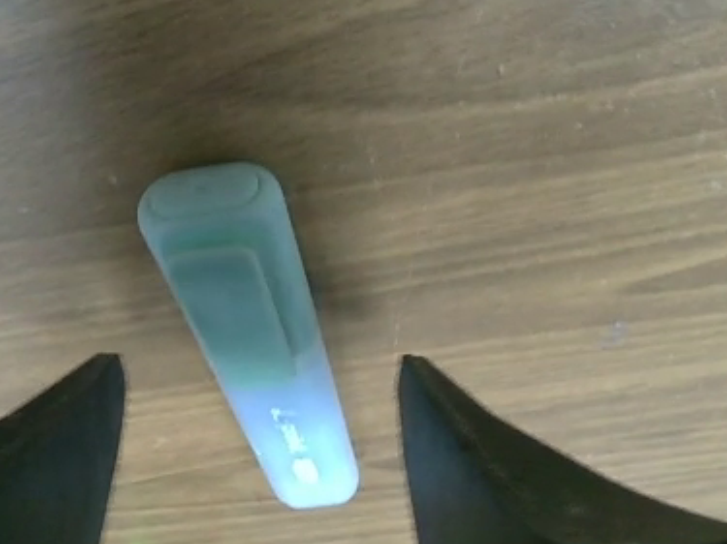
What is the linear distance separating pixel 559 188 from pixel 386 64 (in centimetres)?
4.2

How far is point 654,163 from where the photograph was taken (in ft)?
0.44

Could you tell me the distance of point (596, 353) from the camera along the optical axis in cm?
18.0

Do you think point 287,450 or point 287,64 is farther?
point 287,450

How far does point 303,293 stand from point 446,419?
0.04 meters

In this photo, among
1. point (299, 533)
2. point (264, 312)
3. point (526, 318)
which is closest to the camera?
point (264, 312)

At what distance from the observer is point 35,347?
6.27 inches

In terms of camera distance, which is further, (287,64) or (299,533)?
(299,533)

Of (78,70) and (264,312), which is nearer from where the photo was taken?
(78,70)

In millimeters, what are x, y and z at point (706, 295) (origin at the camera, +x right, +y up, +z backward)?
(72, -5, -166)

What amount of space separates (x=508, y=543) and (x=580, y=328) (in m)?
0.10

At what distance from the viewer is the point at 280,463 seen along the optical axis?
181mm

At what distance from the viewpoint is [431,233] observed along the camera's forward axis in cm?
14.2

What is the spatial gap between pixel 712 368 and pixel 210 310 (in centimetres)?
12.7

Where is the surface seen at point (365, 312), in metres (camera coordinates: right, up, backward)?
(0.000, -0.009, -0.160)

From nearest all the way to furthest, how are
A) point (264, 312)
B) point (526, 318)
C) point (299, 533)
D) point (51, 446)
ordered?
point (51, 446), point (264, 312), point (526, 318), point (299, 533)

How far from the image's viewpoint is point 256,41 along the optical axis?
10.7cm

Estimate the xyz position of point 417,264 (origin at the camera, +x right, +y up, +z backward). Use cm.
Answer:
(1.0, 0.1, -14.9)

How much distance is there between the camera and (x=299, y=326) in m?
0.14

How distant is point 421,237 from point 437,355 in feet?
0.13

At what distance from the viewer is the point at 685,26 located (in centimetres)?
11.3

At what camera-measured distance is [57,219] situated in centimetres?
13.0

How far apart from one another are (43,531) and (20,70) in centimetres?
6.5
